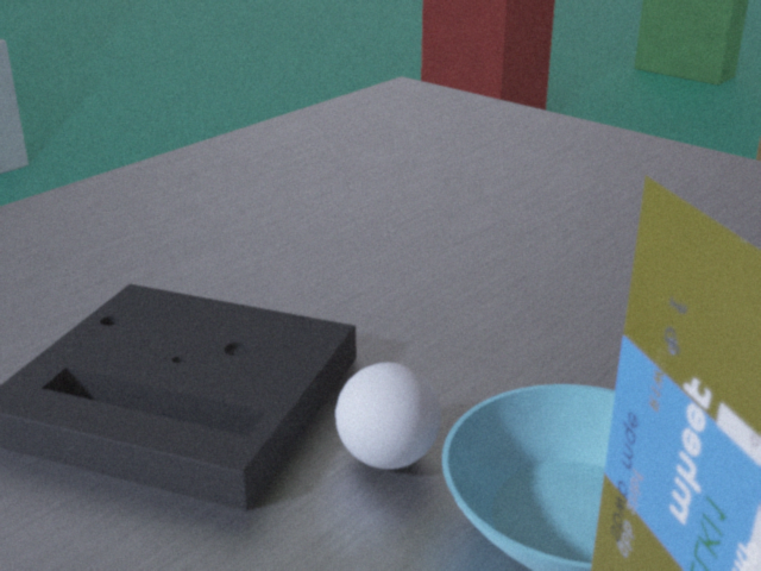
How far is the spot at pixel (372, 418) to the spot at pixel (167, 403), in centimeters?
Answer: 10.0 cm
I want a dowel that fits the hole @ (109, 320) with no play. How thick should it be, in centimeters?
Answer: 1.0 cm
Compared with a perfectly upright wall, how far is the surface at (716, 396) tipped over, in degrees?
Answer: 0 deg
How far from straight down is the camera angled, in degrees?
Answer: 62 deg
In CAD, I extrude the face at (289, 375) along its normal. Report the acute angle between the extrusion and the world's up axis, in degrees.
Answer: 0 deg
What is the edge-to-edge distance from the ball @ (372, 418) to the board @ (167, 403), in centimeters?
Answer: 1.9 cm
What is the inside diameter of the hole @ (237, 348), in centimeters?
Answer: 1.2 cm
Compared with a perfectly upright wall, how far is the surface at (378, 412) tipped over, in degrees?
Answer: 38 deg
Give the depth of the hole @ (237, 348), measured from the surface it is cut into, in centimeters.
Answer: 0.3 cm
